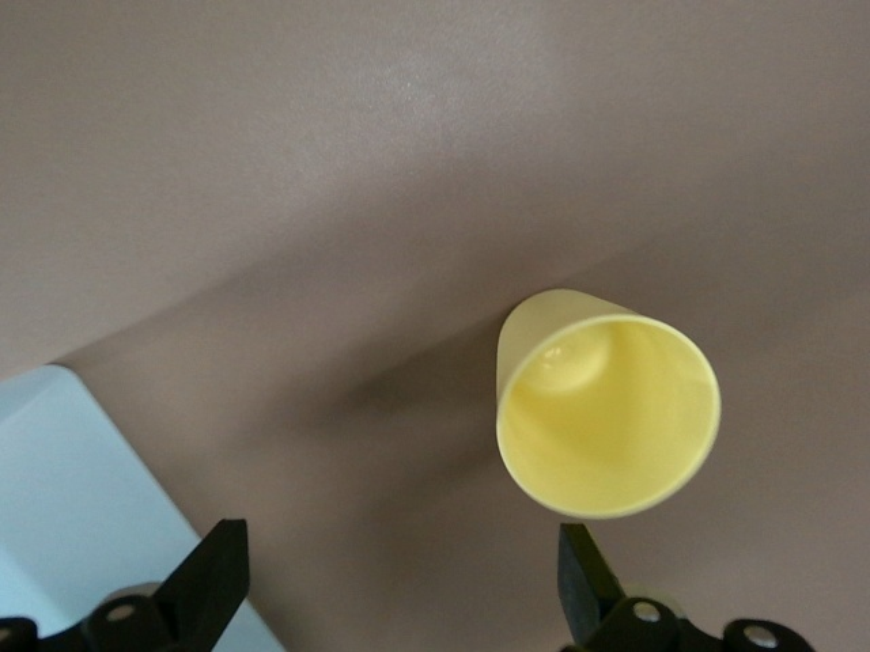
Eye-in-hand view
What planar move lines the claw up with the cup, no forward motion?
0.090 metres right and 0.025 metres up, roughly.

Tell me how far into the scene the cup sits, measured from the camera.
The cup sits about 0.248 metres away.

